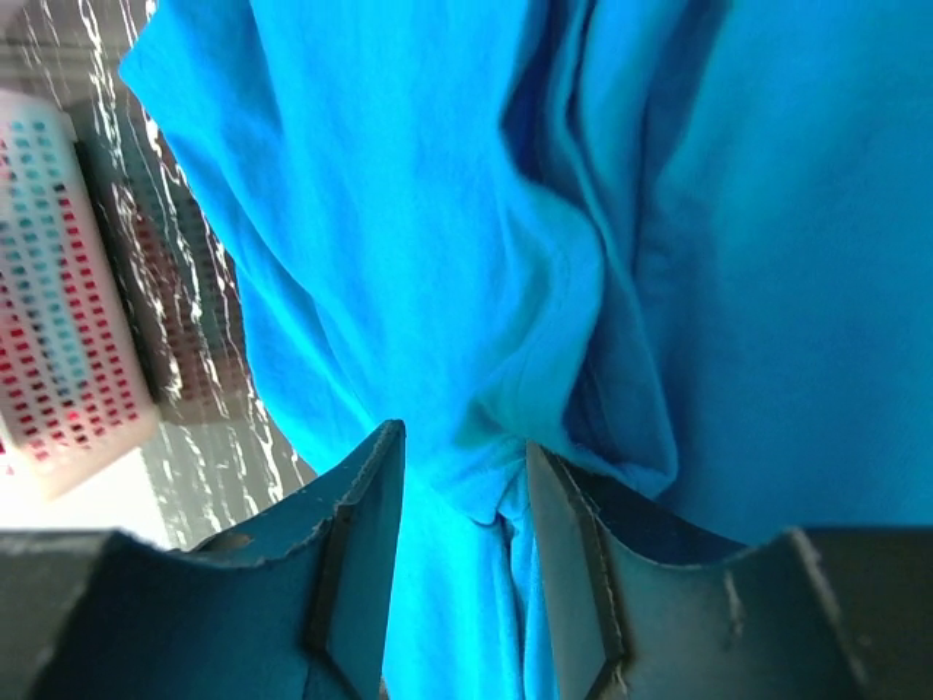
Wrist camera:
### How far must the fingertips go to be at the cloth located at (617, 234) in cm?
6.3 centimeters.

